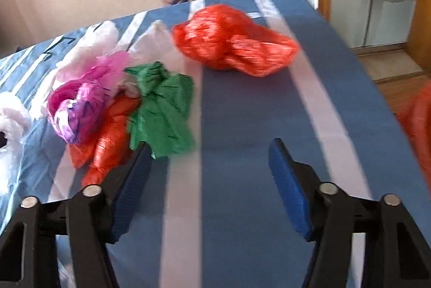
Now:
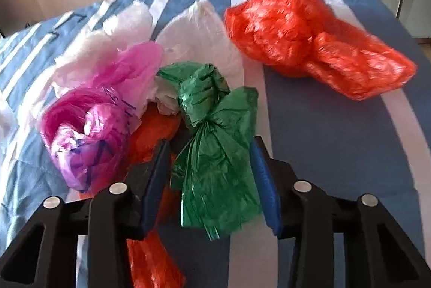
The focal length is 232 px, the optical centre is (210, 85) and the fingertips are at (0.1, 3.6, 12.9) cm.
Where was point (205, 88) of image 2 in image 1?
[153, 74]
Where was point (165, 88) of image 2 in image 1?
[130, 79]
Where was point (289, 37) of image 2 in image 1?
[212, 40]
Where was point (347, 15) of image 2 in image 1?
[278, 23]
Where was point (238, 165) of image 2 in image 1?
[171, 118]
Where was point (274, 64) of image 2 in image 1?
[205, 61]
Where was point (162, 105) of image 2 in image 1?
[128, 90]
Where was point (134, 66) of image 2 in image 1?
[109, 67]
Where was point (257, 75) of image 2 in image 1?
[196, 70]
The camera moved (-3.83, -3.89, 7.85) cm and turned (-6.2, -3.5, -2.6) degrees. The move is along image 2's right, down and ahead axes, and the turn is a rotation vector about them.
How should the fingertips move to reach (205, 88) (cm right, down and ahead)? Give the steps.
Match in image 1: (153, 74)
Lens distortion: small
Corrected for the turn = (153, 74) rotated by (6.2, 3.5, 2.6) degrees = (168, 47)
Shift in y = 47 - 88 = -41 px
Pixels from centre = 47 - 85 = -38 px
Depth = (focal length * move down - pixels from centre * move ahead) / shift = (232 * (-3.89) - (-38) * 7.85) / (-41) = (-902.48 - (-298.3)) / (-41) = -604.18 / (-41) = 14.7 cm
Right of the camera = (x - centre x) * depth / focal length = (205 - 210) * 14.7 / 232 = -0.3 cm
Down from the camera = (y - centre y) * depth / focal length = (88 - 85) * 14.7 / 232 = 0.2 cm
Offset = (right, down, depth) - fingertips = (-0.3, 0.2, 14.7) - (0.1, 3.6, 12.9) = (-0.4, -3.4, 1.8) cm
Between the fingers? no
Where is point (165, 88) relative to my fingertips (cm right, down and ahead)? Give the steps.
Match in image 1: (130, 79)
Lens distortion: small
Corrected for the turn = (130, 79) rotated by (6.2, 3.5, 2.6) degrees = (146, 51)
Shift in y = 51 - 88 = -37 px
Pixels from centre = 51 - 85 = -34 px
Depth = (focal length * move down - pixels from centre * move ahead) / shift = (232 * (-3.89) - (-34) * 7.85) / (-37) = (-902.48 - (-266.9)) / (-37) = -635.58 / (-37) = 17.2 cm
Right of the camera = (x - centre x) * depth / focal length = (165 - 210) * 17.2 / 232 = -3.3 cm
Down from the camera = (y - centre y) * depth / focal length = (88 - 85) * 17.2 / 232 = 0.2 cm
Offset = (right, down, depth) - fingertips = (-3.3, 0.2, 17.2) - (0.1, 3.6, 12.9) = (-3.4, -3.4, 4.3) cm
Between the fingers? no
